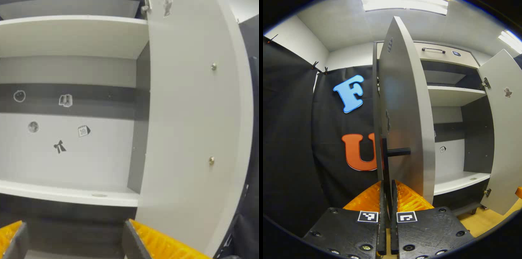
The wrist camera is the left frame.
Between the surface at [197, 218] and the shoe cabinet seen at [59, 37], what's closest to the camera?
Comparing the surface at [197, 218] and the shoe cabinet seen at [59, 37], the smaller distance from the camera belongs to the surface at [197, 218].
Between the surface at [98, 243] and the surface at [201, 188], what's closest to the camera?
Comparing the surface at [98, 243] and the surface at [201, 188], the smaller distance from the camera belongs to the surface at [201, 188].
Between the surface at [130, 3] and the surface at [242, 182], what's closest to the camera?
Comparing the surface at [130, 3] and the surface at [242, 182], the smaller distance from the camera belongs to the surface at [242, 182].
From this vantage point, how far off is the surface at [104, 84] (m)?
In camera coordinates, the surface at [104, 84] has a depth of 0.590 m.
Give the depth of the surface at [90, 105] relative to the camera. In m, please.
The depth of the surface at [90, 105] is 0.589 m.
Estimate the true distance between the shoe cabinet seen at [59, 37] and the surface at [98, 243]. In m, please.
Measured point to point, the shoe cabinet seen at [59, 37] and the surface at [98, 243] are 0.634 m apart.
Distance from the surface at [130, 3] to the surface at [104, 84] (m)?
The real-world distance between the surface at [104, 84] and the surface at [130, 3] is approximately 0.289 m.
